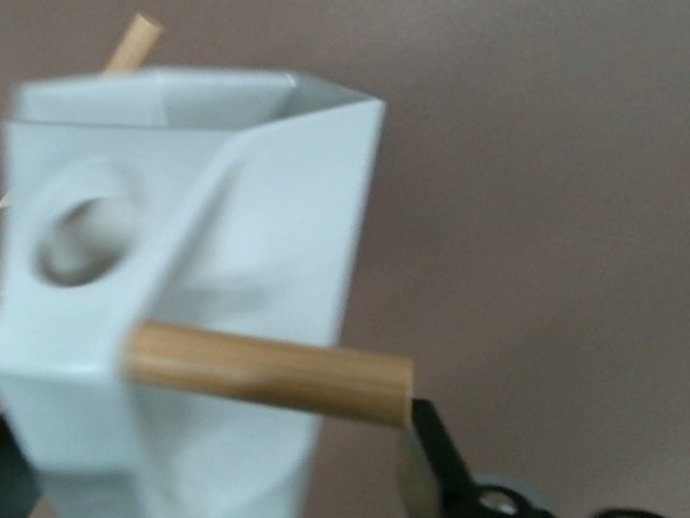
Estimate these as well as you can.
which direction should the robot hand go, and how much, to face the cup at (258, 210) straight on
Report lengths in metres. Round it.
right by 0.01, up by 0.06
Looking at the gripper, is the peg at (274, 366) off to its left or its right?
right
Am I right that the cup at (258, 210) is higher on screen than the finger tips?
yes
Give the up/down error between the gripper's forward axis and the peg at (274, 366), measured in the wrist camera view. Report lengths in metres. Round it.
up by 0.05
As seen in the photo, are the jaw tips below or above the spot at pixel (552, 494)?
above
